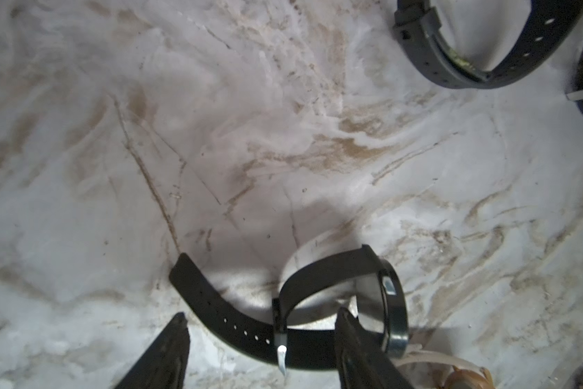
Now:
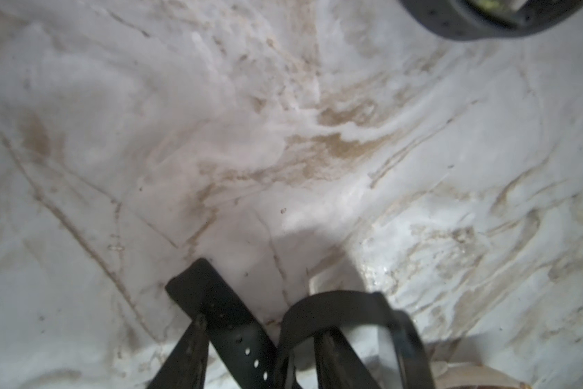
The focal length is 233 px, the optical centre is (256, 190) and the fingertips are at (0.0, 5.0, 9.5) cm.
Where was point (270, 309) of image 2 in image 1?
[283, 270]
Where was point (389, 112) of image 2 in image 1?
[391, 130]
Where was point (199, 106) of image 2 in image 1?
[256, 101]
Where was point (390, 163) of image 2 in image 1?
[389, 168]
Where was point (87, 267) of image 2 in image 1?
[150, 208]
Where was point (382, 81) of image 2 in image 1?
[388, 106]
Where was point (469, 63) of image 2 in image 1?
[453, 104]
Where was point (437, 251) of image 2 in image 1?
[420, 246]
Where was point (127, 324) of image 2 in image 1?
[169, 260]
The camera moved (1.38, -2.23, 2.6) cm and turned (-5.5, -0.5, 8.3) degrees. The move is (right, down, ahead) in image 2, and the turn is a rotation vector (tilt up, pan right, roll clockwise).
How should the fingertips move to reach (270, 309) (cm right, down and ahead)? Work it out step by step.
Match in image 1: (283, 270)
Lens distortion: small
Corrected for the turn = (283, 270) rotated by (5.5, 0.5, -8.3) degrees = (294, 241)
Parallax in y = 241 - 309 = -68 px
Pixels from centre = 241 - 190 = 51 px
Depth = (focal length × move down - pixels from centre × move ahead) / parallax = (233 × (-2.23) - 51 × 2.6) / (-68) = (-519.59 - 132.6) / (-68) = -652.19 / (-68) = 9.6 cm
Right of the camera ≈ 0.6 cm
Down from the camera ≈ 4.6 cm
From the fingertips = (right, down, depth) - fingertips = (0.6, 4.6, 9.6) - (0.0, 5.0, 9.5) = (0.6, -0.4, 0.1) cm
Between the fingers? yes
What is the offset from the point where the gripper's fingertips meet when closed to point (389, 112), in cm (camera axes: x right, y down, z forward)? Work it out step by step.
Match in image 1: (391, 130)
Lens distortion: small
Corrected for the turn = (391, 130) rotated by (5.5, 0.5, -8.3) degrees = (386, 85)
Parallax in y = 85 - 112 = -27 px
Pixels from centre = 85 - 190 = -105 px
Depth = (focal length × move down - pixels from centre × move ahead) / parallax = (233 × (-2.23) - (-105) × 2.6) / (-27) = (-519.59 - (-273)) / (-27) = -246.59 / (-27) = 9.1 cm
Right of the camera ≈ 5.2 cm
Down from the camera ≈ -2.9 cm
From the fingertips = (right, down, depth) - fingertips = (5.2, -2.9, 9.1) - (0.0, 5.0, 9.5) = (5.2, -7.9, -0.4) cm
Between the fingers? no
